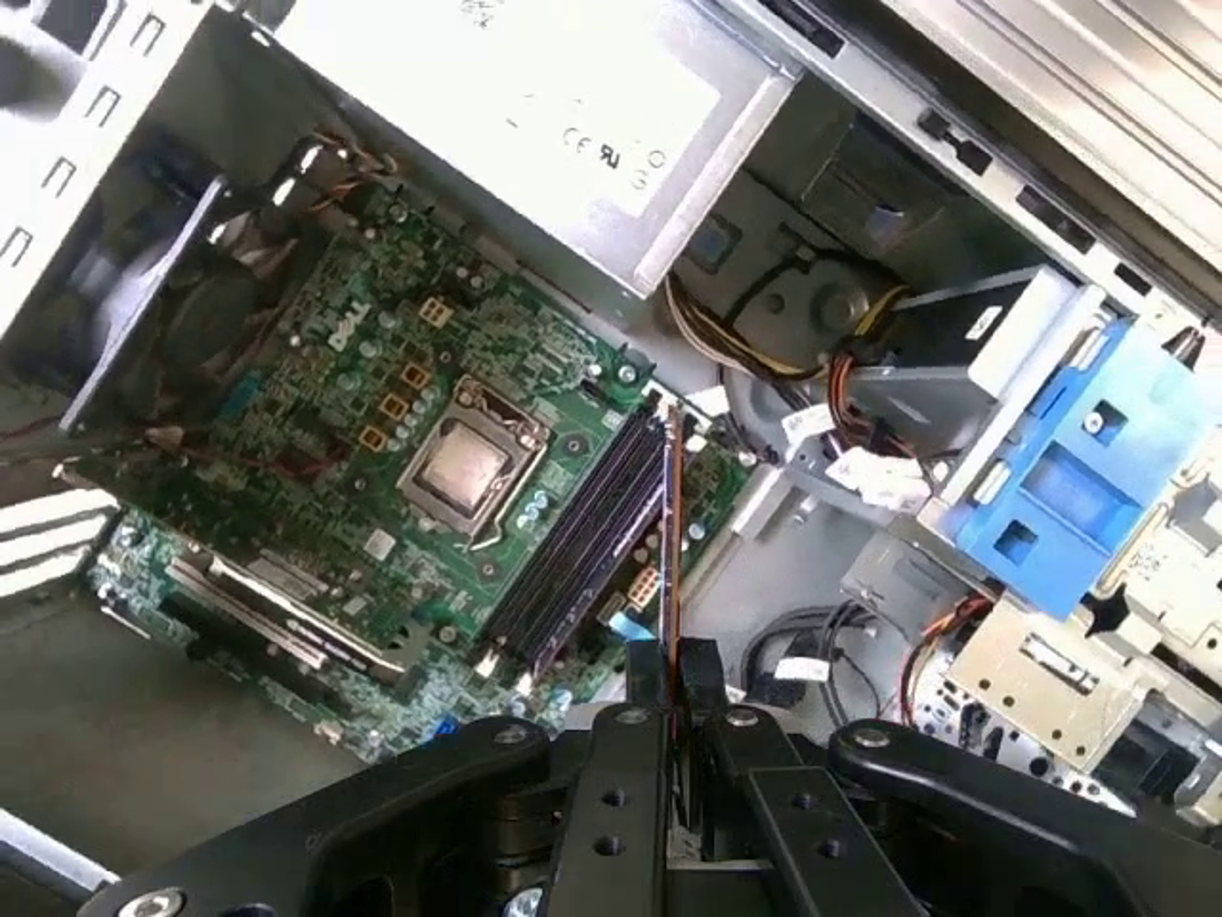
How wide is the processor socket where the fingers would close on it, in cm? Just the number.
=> 5
